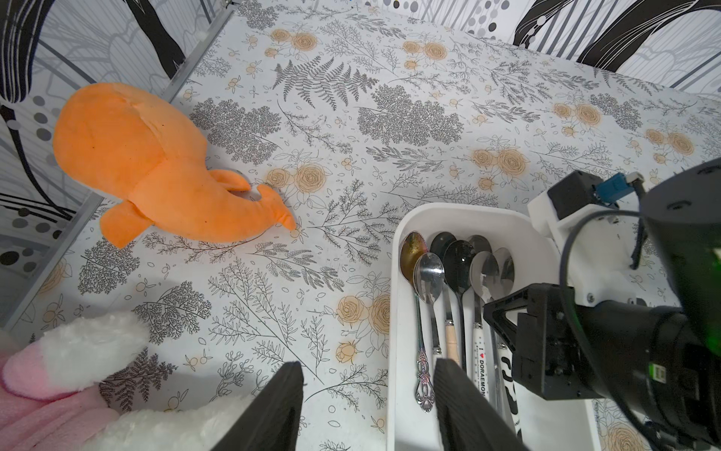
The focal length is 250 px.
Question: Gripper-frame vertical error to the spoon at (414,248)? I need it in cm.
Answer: 6.0 centimeters down

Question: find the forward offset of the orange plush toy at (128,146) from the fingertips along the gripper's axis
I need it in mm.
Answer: 173 millimeters

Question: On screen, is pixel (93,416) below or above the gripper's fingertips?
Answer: below

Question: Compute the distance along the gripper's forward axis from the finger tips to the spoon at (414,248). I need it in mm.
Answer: 180 millimeters

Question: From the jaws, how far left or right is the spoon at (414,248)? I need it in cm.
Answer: 5.5 centimeters to the right

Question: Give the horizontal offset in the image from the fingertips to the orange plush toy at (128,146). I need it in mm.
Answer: 213 millimeters to the left

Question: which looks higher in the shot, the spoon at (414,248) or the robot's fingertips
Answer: the spoon at (414,248)

